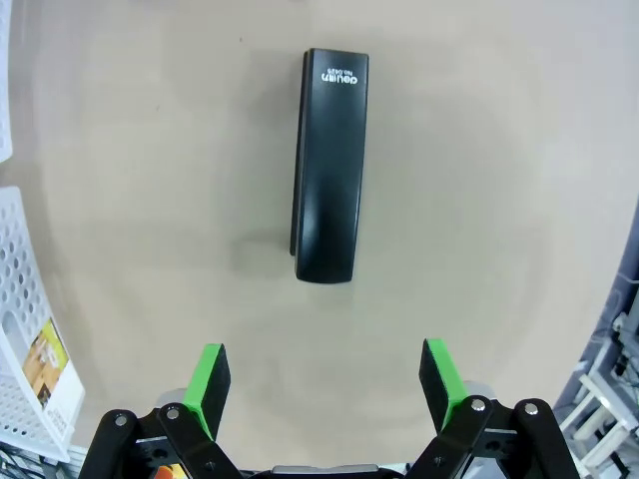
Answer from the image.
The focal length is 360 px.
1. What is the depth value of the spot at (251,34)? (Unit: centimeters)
Close to 17.2 cm.
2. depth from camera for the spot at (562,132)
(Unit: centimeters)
Estimated at 20.5 cm.
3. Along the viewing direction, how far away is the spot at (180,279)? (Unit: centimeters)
Roughly 22.7 cm from the viewpoint.
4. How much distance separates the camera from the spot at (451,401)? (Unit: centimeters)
Depth: 9.8 cm.
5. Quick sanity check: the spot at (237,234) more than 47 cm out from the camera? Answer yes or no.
No
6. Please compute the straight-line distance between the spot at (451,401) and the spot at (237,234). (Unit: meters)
Estimated: 0.160 m.
